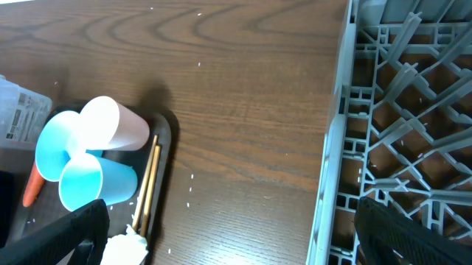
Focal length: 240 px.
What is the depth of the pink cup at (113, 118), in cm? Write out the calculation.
Real span: about 6.7 cm
Edge pixels: (113, 148), (114, 101)
Span in the image = sqrt((114 - 113)^2 + (148 - 101)^2) = 47 px
Depth = focal length * real span / span in the image = 240 * 6.7 / 47 = 34.2 cm
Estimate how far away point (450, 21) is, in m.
0.28
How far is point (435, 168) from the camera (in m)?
0.26
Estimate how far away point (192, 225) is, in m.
0.35
